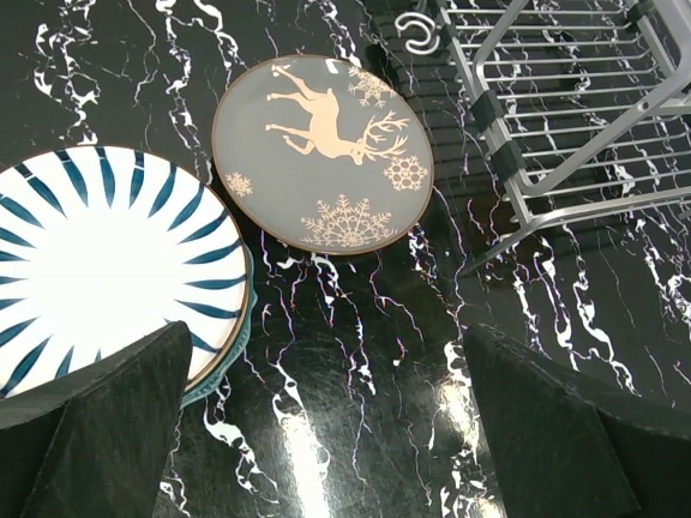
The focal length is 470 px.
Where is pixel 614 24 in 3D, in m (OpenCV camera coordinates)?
(0.384, -0.334, 0.677)

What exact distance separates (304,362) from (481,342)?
0.280 m

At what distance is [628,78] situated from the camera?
0.655 m

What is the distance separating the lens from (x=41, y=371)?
0.301 meters

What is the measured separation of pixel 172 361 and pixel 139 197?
27.0 cm

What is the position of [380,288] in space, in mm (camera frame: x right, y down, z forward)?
(33, 28, 440)

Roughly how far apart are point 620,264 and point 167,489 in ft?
1.693

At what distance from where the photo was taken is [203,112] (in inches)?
17.81

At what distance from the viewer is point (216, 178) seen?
16.98 inches

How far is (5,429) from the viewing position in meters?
0.063

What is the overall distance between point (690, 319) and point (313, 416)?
455mm

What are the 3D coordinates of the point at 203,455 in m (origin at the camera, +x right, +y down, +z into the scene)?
(-0.109, 0.150, 0.349)

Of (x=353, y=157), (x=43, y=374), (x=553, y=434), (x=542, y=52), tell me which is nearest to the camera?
(x=553, y=434)

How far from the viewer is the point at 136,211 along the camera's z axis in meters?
0.357

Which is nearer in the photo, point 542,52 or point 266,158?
point 266,158

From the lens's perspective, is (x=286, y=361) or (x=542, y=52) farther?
(x=542, y=52)

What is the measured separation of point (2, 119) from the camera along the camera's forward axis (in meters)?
0.395

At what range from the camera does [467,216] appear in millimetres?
497

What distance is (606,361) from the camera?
48.4 centimetres

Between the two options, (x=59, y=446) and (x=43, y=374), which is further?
(x=43, y=374)

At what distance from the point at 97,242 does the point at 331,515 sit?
0.275 m

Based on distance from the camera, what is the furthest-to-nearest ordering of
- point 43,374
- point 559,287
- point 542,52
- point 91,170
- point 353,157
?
point 542,52, point 559,287, point 353,157, point 91,170, point 43,374

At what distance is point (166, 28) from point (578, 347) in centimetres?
53.2
